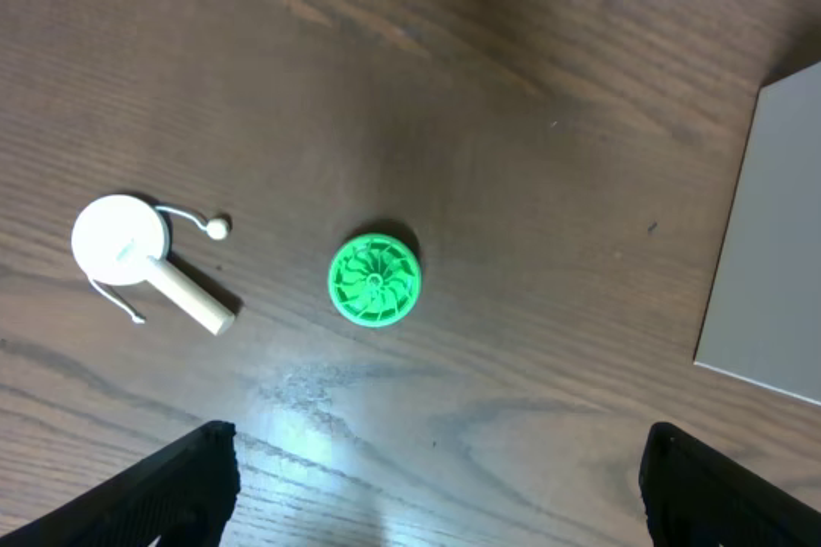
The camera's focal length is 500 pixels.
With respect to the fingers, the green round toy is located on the left.
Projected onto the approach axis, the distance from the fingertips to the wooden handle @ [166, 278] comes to 17.4 cm.
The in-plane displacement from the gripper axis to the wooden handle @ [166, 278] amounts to 14.8 cm left and 5.1 cm down.
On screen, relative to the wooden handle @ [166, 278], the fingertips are lower.
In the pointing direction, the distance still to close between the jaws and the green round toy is 17.5 cm.
